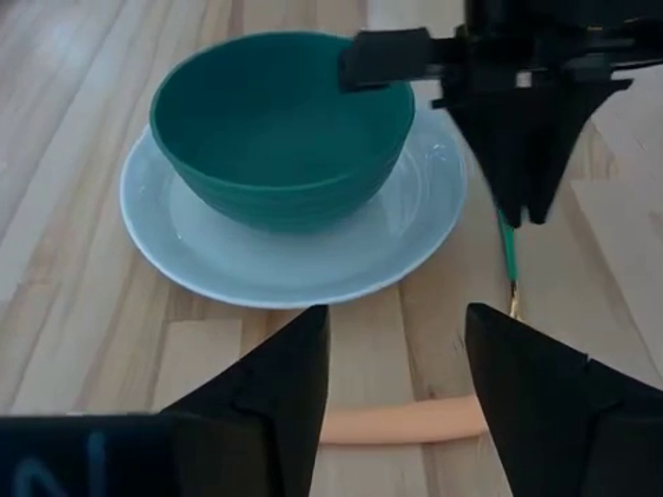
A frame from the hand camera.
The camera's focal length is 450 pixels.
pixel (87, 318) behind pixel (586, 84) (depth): 6.3 centimeters
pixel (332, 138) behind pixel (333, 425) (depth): 10.8 centimeters
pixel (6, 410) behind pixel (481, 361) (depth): 13.6 centimeters
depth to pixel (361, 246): 28.5 centimeters
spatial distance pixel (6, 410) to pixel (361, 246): 20.6 centimeters
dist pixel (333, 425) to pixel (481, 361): 13.8 centimeters
